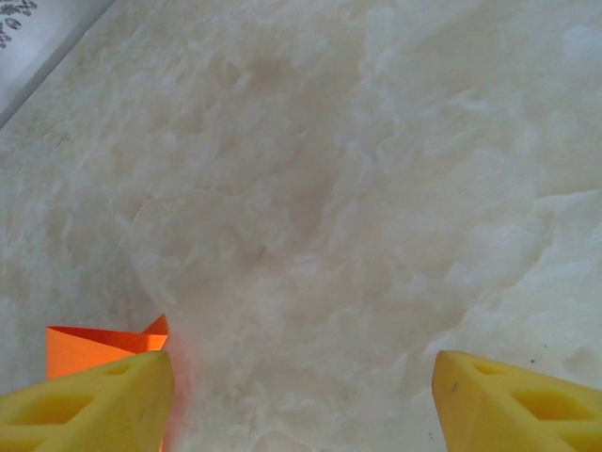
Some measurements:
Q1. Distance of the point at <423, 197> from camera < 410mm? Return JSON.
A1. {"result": true}

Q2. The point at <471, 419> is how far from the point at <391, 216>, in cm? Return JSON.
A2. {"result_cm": 13.0}

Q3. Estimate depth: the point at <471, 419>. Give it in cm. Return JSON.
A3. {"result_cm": 7.4}

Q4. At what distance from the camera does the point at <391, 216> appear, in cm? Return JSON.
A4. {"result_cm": 19.5}

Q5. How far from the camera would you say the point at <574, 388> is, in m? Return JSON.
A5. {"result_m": 0.070}

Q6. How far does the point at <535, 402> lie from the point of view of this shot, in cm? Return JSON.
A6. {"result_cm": 7.1}

